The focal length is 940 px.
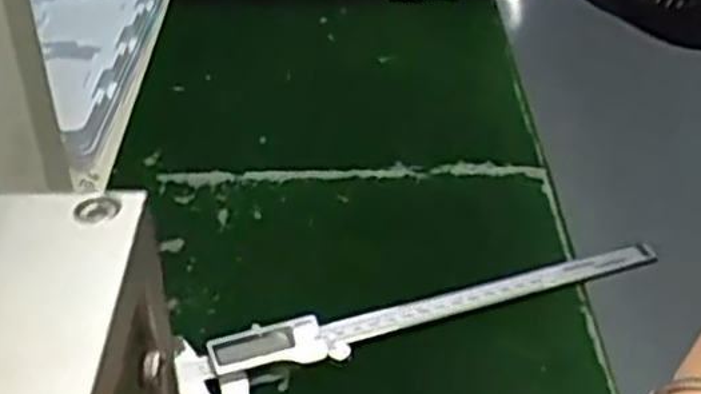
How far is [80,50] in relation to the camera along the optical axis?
725 millimetres

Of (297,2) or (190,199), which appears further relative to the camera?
(297,2)

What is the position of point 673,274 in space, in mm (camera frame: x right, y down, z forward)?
(369, 90, 1108)

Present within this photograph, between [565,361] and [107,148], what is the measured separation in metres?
0.340

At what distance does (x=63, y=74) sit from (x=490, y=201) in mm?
334

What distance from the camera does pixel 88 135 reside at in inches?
24.90

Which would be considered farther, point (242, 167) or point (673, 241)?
point (673, 241)

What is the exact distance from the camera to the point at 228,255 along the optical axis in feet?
1.858

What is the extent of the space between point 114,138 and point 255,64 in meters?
0.165

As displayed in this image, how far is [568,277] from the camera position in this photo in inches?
21.57

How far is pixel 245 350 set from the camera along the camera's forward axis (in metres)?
0.486

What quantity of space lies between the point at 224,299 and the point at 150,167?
0.146 m

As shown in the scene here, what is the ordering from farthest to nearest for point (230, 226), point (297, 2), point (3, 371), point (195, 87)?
1. point (297, 2)
2. point (195, 87)
3. point (230, 226)
4. point (3, 371)

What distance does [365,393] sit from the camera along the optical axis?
18.88 inches

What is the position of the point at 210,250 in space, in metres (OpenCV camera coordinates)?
(-0.086, 0.033, 0.569)

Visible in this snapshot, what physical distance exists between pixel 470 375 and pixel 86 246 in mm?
334

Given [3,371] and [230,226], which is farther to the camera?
[230,226]

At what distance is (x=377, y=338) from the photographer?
0.508 metres

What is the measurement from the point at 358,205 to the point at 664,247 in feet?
1.859

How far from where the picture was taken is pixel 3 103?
0.470 m

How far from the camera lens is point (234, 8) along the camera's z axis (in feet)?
2.694

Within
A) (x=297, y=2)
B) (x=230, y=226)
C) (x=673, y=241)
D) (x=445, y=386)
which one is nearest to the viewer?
(x=445, y=386)

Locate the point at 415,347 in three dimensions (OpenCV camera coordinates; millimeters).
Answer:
(35, 81, 505)
